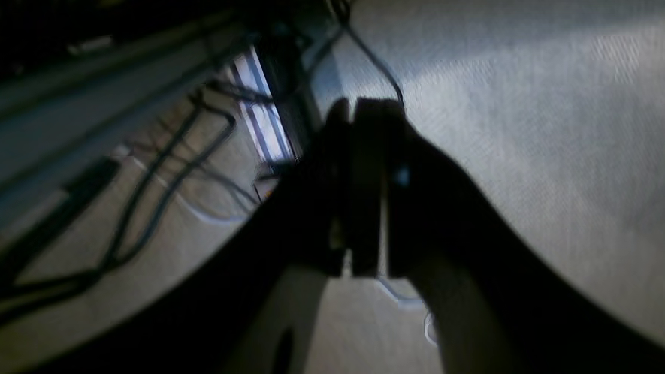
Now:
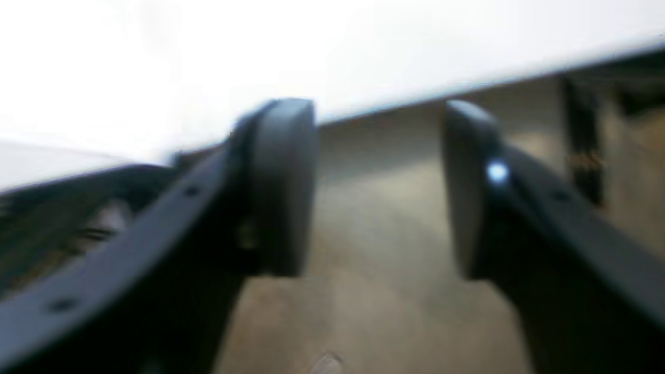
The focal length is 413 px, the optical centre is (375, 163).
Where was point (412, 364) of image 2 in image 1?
[590, 285]
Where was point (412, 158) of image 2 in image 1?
[658, 3]
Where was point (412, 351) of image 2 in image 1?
[594, 270]
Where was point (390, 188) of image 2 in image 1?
[611, 52]
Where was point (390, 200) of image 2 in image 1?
[607, 70]
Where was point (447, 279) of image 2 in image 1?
[664, 189]
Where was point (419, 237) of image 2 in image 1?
[638, 127]
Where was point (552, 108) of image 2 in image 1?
out of view
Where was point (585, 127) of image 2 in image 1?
out of view
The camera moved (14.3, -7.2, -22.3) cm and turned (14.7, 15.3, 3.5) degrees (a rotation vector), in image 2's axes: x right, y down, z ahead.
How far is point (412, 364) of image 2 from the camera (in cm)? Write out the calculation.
Match in image 1: (590, 285)
Lens distortion: small
Corrected for the turn = (590, 285) rotated by (-14.7, -15.3, -3.5) degrees = (489, 382)
Shift in x = 489 − 412 = 77 px
Pixels from centre = 489 − 375 = 114 px
Depth = (focal length × move right − pixels from centre × move ahead) / shift = (413 × 14.3 − 114 × (-22.3)) / 77 = (5905.9 − (-2542.2)) / 77 = 8448.1 / 77 = 109.7 cm
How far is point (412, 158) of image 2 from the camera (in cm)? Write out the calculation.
Match in image 1: (658, 3)
Lens distortion: small
Corrected for the turn = (658, 3) rotated by (-14.7, -15.3, -3.5) degrees = (501, 118)
Shift in x = 501 − 412 = 89 px
Pixels from centre = 501 − 375 = 126 px
Depth = (focal length × move right − pixels from centre × move ahead) / shift = (413 × 14.3 − 126 × (-22.3)) / 89 = (5905.9 − (-2809.8)) / 89 = 8715.7 / 89 = 97.9 cm
